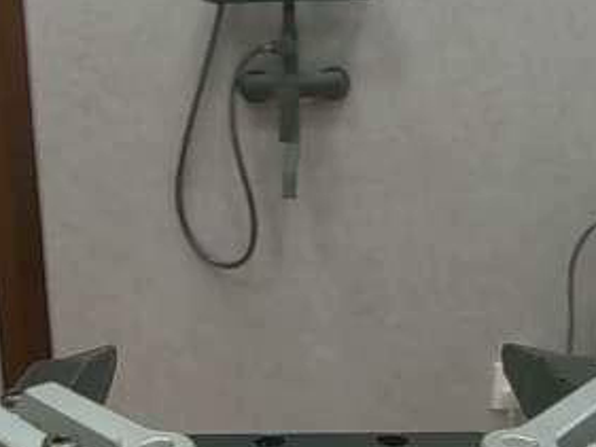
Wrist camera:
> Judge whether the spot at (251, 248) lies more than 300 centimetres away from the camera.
Nope.
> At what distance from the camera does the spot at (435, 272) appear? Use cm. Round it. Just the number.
125
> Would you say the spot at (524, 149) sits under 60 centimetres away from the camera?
Nope.
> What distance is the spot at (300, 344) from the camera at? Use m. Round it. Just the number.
1.29
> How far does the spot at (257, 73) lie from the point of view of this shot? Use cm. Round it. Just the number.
116
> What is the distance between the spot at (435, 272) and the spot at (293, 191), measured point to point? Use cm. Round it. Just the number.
27
